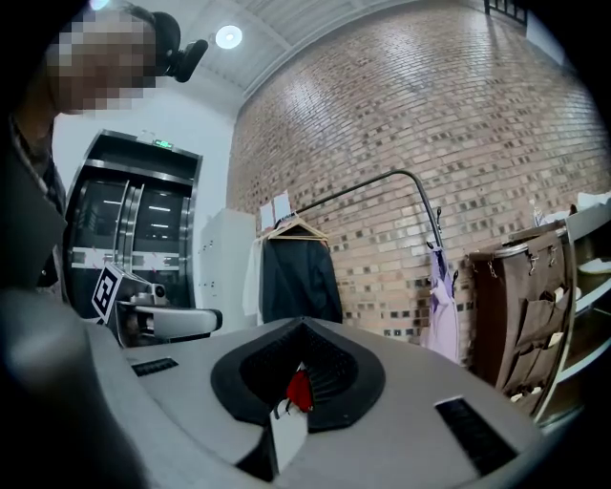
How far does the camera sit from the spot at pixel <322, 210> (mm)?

~1128 millimeters

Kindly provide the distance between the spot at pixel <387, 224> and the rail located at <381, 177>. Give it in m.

~0.30 meters

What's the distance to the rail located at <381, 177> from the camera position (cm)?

~68 centimeters

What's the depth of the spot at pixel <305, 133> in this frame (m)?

~1.29 meters

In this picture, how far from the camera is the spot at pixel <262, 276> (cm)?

~81 centimeters

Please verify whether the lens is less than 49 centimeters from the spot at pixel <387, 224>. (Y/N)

N

